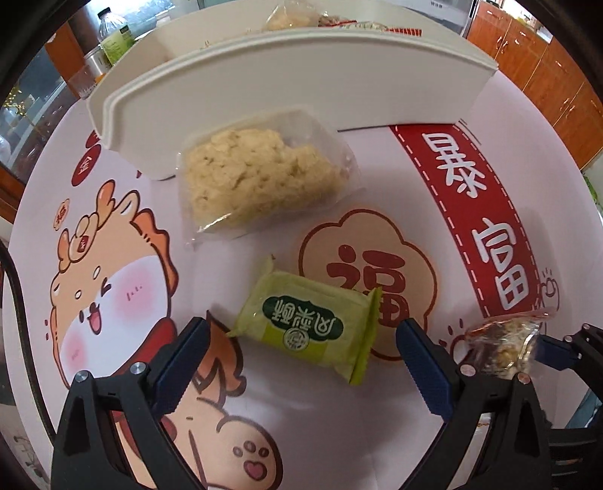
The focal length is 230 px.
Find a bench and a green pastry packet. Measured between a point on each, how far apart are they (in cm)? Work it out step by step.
Bench: at (396, 188), depth ≈ 14.3 cm
Green pastry packet: at (307, 324), depth ≈ 10.3 cm
Gap across the image ≈ 9.9 cm
Depth gap = 14.3 - 10.3 = 4.0 cm
Distance = √(gap across the image² + depth gap²) = √(9.9² + 4.0²) = 10.7 cm
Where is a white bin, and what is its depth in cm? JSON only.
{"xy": [302, 90], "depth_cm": 11.1}
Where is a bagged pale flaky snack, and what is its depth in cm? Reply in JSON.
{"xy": [256, 173], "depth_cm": 11.5}
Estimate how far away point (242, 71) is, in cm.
8.7
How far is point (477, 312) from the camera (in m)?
0.115
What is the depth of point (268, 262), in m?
0.115
